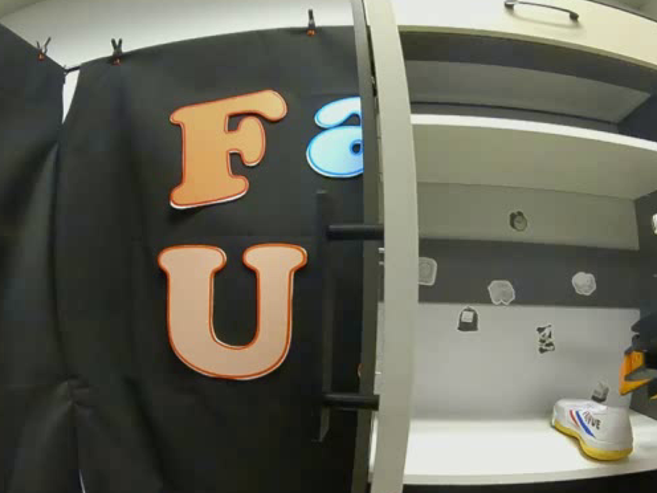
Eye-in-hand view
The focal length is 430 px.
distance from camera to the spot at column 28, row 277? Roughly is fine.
793mm
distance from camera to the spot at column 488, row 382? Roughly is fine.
663mm
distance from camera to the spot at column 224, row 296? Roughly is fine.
848mm
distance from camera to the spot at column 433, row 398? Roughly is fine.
670mm
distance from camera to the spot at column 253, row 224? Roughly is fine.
877mm
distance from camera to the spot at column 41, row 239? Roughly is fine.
858mm
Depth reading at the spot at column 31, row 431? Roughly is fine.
666mm
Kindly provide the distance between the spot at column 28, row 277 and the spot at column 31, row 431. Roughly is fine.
401mm
